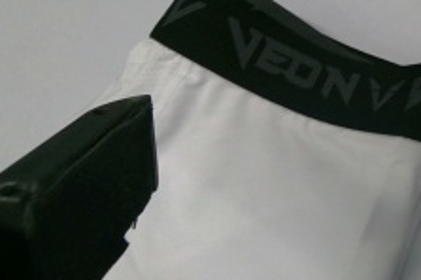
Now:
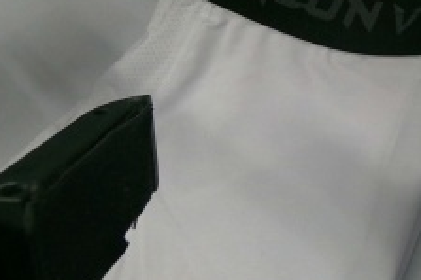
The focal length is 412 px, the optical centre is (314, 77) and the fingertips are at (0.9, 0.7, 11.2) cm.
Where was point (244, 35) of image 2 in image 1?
[223, 96]
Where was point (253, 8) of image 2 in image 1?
[234, 70]
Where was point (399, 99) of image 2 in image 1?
[374, 177]
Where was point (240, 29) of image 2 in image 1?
[219, 90]
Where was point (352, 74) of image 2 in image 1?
[329, 145]
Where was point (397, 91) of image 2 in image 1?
[372, 169]
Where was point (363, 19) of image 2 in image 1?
[340, 91]
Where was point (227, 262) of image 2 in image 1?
out of view
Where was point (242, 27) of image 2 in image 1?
[221, 88]
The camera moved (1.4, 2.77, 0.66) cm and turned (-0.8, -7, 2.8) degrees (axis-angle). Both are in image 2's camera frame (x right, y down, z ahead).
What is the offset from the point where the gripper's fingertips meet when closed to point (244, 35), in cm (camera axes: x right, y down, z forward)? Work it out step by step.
In image 1: (223, 96)
Lens distortion: small
Corrected for the turn = (223, 96) rotated by (0.8, 7, -2.8) degrees = (276, 93)
Disparity in y = 93 − 35 = 58 px
Pixels from centre = 93 − 77 = 16 px
Depth = (focal length × move down − pixels from centre × move ahead) ÷ disparity = (412 × 2.77 − 16 × 0.66) ÷ 58 = (1141.24 − 10.56) ÷ 58 = 1130.68 ÷ 58 = 19.5 cm
Right of the camera = (x − centre x) × depth ÷ focal length = (244 − 314) × 19.5 ÷ 412 = -3.3 cm
Down from the camera = (y − centre y) × depth ÷ focal length = (35 − 77) × 19.5 ÷ 412 = -2.0 cm
From the fingertips = (right, down, depth) − fingertips = (-3.3, -2.0, 19.5) − (0.9, 0.7, 11.2) = (-4.2, -2.7, 8.3) cm
If I closed now, would that point be between the fingertips? no
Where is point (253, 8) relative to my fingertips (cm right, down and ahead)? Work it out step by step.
In image 1: (234, 70)
Lens distortion: small
Corrected for the turn = (234, 70) rotated by (0.8, 7, -2.8) degrees = (285, 67)
Disparity in y = 67 − 8 = 59 px
Pixels from centre = 67 − 77 = -10 px
Depth = (focal length × move down − pixels from centre × move ahead) ÷ disparity = (412 × 2.77 − (-10) × 0.66) ÷ 59 = (1141.24 − (-6.6)) ÷ 59 = 1147.84 ÷ 59 = 19.5 cm
Right of the camera = (x − centre x) × depth ÷ focal length = (253 − 314) × 19.5 ÷ 412 = -2.9 cm
Down from the camera = (y − centre y) × depth ÷ focal length = (8 − 77) × 19.5 ÷ 412 = -3.3 cm
From the fingertips = (right, down, depth) − fingertips = (-2.9, -3.3, 19.5) − (0.9, 0.7, 11.2) = (-3.8, -4.0, 8.3) cm
If I closed now, would that point be between the fingertips? no
